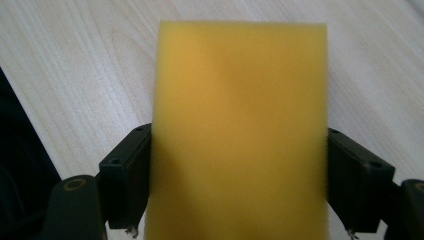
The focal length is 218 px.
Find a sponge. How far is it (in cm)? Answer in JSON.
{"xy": [240, 124], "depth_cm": 8.1}
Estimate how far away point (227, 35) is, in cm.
8.3
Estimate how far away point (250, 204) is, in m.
0.08
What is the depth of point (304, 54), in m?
0.08
